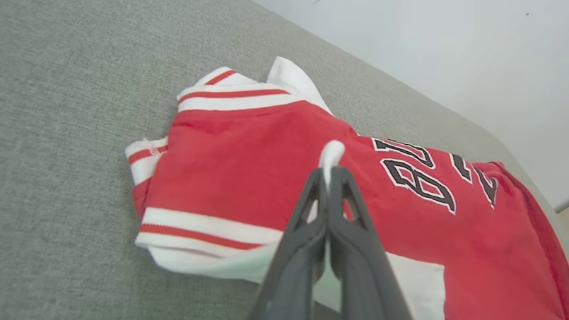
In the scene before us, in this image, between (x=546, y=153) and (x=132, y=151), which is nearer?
(x=132, y=151)

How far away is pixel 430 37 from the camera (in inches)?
26.00

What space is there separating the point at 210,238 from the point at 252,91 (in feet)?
0.323

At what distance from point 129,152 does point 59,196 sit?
3.3 centimetres

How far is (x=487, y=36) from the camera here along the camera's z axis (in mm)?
666

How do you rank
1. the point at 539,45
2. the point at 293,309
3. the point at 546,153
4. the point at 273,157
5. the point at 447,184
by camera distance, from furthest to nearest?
the point at 546,153
the point at 539,45
the point at 447,184
the point at 273,157
the point at 293,309

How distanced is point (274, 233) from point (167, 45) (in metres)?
0.155

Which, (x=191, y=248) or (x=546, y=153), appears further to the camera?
(x=546, y=153)

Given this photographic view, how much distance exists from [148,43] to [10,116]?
0.101 meters

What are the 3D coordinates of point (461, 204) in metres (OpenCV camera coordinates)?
(0.147, 0.037, 0.269)

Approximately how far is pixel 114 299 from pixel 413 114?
39.7 cm

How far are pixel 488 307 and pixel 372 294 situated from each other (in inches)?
10.24

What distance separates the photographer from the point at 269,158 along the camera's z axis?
197mm

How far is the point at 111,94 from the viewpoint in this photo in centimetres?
19.7

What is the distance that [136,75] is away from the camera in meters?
0.214

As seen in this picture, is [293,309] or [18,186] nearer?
[293,309]

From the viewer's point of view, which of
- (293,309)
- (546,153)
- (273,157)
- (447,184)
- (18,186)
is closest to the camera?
(293,309)

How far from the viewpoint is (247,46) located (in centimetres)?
30.7

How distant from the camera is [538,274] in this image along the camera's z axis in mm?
303

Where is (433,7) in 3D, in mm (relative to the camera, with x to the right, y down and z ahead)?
(278, -286, 616)

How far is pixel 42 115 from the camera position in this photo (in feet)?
0.558

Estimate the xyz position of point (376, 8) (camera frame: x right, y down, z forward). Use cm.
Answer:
(16.6, -27.5, 61.0)

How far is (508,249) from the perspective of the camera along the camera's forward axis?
299 millimetres
